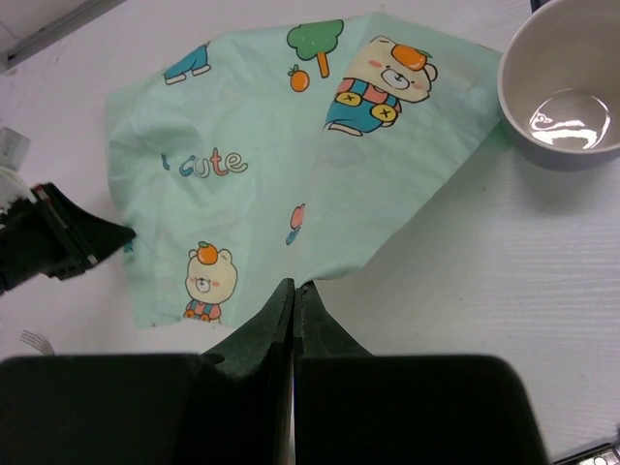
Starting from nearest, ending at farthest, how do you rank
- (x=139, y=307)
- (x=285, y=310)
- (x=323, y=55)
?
1. (x=285, y=310)
2. (x=323, y=55)
3. (x=139, y=307)

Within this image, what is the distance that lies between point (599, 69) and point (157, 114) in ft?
1.285

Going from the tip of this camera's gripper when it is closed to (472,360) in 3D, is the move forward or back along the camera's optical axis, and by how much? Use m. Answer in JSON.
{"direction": "back", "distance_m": 0.116}

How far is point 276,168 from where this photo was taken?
15.05 inches

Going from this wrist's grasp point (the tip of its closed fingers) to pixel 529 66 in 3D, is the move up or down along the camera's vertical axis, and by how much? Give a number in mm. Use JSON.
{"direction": "up", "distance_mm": 121}

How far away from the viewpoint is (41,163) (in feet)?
2.047

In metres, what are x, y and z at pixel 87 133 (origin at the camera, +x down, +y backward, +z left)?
(-0.152, -0.563, 0.333)

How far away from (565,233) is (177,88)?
38.5 cm

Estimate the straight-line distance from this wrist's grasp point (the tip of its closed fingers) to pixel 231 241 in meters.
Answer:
0.271

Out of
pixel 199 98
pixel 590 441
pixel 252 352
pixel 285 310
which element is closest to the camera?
pixel 252 352

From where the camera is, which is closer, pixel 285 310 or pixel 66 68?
pixel 285 310

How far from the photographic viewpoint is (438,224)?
313 millimetres

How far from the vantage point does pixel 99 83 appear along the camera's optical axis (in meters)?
0.553

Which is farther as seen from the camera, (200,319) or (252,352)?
(200,319)

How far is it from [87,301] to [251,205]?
1.068 feet

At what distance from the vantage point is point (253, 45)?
0.392m

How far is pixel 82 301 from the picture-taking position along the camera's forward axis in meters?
0.550

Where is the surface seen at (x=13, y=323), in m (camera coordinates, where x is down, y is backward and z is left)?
(0.150, -0.646, 0.510)

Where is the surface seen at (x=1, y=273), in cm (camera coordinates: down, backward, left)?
(3.5, -34.1, 28.0)

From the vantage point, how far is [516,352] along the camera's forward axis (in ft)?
0.927

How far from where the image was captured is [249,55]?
0.387 metres

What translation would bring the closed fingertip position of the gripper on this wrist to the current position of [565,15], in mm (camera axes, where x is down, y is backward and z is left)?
(-133, -47, -136)

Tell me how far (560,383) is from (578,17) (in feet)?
0.763

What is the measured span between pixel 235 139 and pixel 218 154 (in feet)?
0.085

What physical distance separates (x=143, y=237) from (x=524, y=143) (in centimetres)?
41.1

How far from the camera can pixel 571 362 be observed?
0.873 ft

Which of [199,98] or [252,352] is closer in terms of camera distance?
[252,352]
